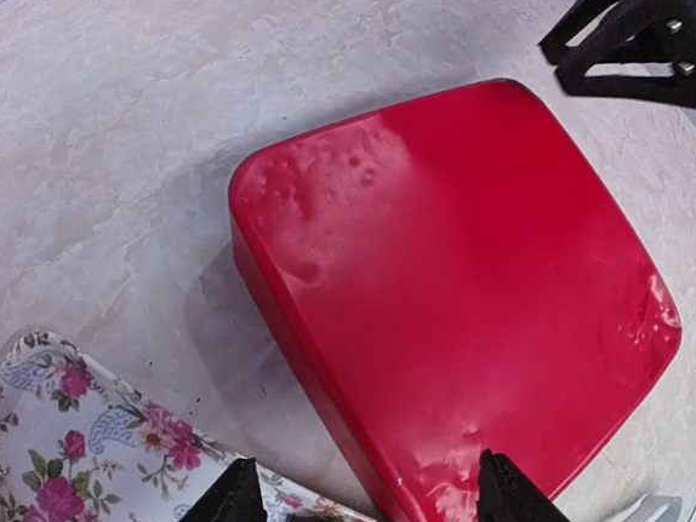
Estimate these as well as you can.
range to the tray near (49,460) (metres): 0.15
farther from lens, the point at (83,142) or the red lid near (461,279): point at (83,142)
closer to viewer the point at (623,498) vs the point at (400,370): point at (400,370)
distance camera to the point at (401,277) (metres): 0.16
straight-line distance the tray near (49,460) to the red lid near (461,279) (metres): 0.21
